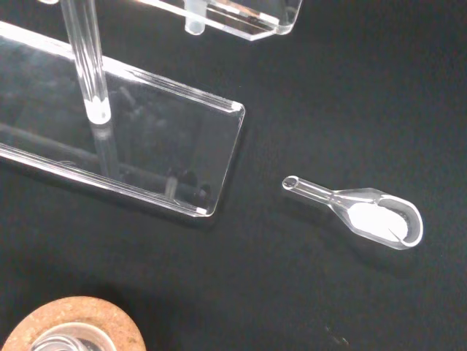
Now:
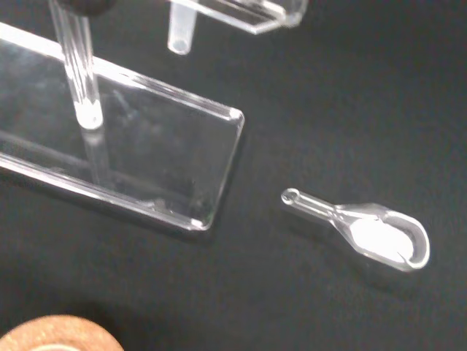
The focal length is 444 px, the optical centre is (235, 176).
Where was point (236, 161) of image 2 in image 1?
[237, 151]
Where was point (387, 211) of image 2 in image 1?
[383, 195]
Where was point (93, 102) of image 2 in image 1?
[102, 99]
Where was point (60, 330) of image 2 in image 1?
[78, 309]
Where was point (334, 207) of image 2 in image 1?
[332, 192]
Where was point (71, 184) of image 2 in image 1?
[82, 177]
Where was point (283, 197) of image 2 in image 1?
[284, 184]
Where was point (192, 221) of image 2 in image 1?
[197, 209]
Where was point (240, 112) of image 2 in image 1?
[241, 105]
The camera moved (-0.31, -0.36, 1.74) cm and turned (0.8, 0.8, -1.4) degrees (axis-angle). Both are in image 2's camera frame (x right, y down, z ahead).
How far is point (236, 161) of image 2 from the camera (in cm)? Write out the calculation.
Same point in image 1: (237, 151)
Lens distortion: small
Corrected for the turn = (237, 151) rotated by (-0.8, -0.8, 1.4) degrees = (231, 157)
Parallax in x = 231 - 236 = -5 px, too small to triangulate
Depth by eye ≈ 31.9 cm
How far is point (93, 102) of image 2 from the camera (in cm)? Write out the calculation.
Same point in image 1: (102, 99)
Lens distortion: small
Corrected for the turn = (102, 99) rotated by (-0.8, -0.8, 1.4) degrees = (97, 102)
Parallax in x = 97 - 93 = 4 px, too small to triangulate
Depth by eye ≈ 27.9 cm
